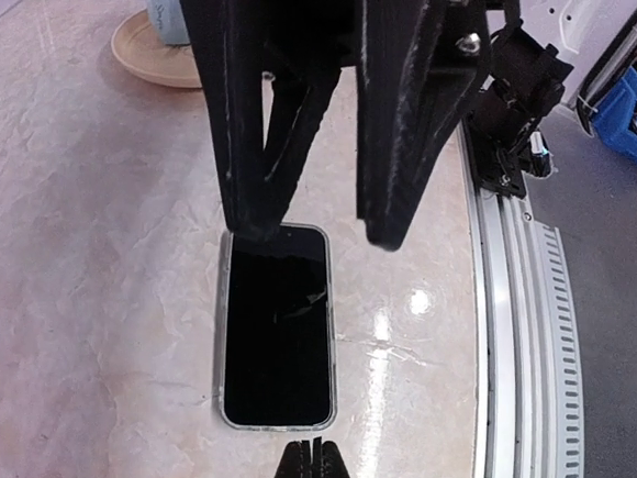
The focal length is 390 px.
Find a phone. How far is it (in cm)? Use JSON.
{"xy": [278, 384], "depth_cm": 24.4}
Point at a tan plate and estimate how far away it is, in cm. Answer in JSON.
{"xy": [164, 65], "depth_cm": 36.9}
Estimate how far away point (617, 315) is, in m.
0.340
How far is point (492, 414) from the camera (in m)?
0.266
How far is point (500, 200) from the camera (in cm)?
38.1
